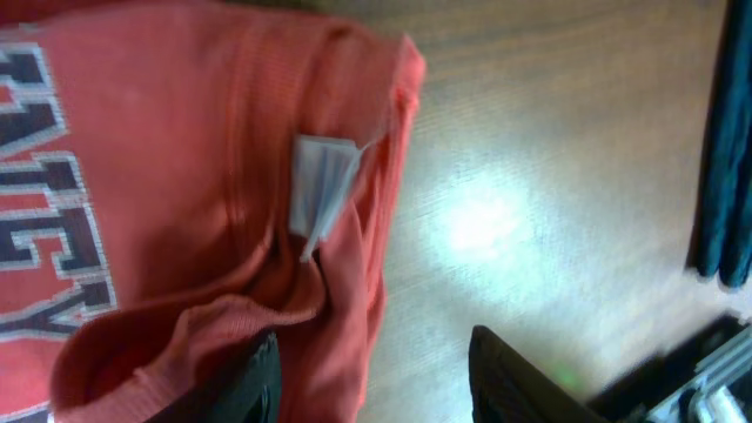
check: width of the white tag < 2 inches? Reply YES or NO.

YES.

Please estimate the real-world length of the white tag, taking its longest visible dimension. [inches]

About 1.8 inches.

